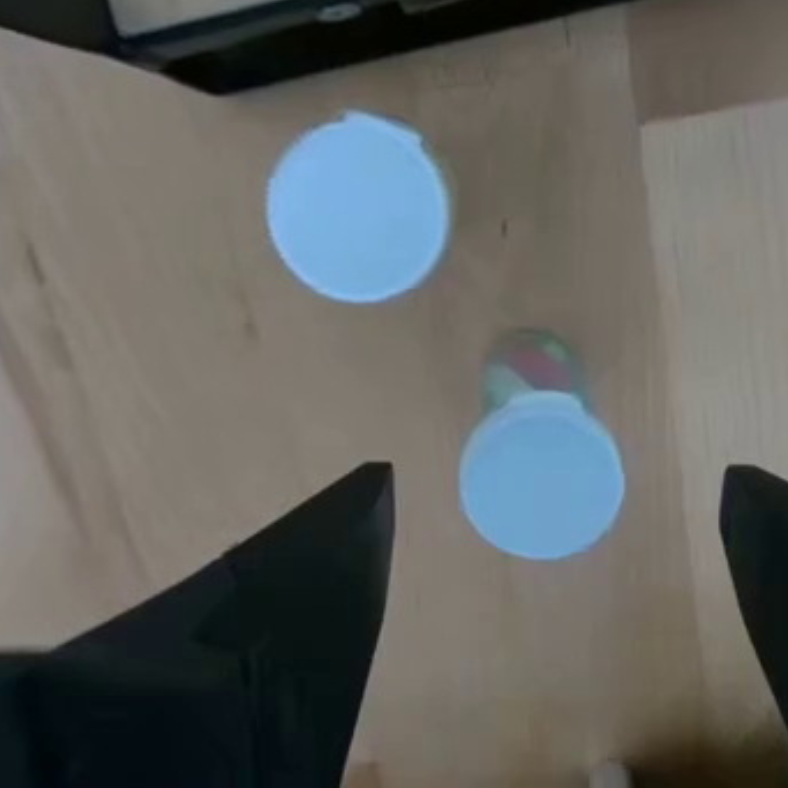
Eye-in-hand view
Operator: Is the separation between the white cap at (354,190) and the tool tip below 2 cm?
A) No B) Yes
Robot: A)
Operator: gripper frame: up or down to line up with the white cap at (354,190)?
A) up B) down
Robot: A)
